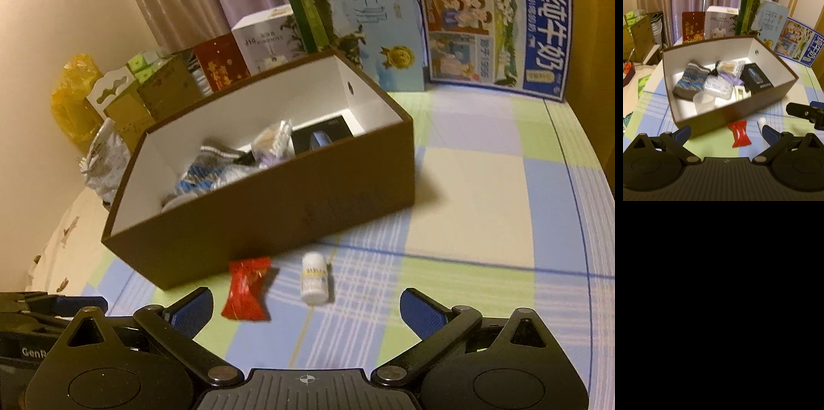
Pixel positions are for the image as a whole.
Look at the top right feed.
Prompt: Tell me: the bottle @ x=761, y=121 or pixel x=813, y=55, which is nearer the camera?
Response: bottle @ x=761, y=121

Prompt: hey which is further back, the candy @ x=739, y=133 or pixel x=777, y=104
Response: pixel x=777, y=104

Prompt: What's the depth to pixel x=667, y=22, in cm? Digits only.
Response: 109.5

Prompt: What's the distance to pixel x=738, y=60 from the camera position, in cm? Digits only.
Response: 46.9

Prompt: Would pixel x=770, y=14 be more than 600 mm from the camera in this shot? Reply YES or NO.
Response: NO

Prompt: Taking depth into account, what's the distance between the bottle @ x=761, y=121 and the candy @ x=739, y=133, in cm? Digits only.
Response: 7.6

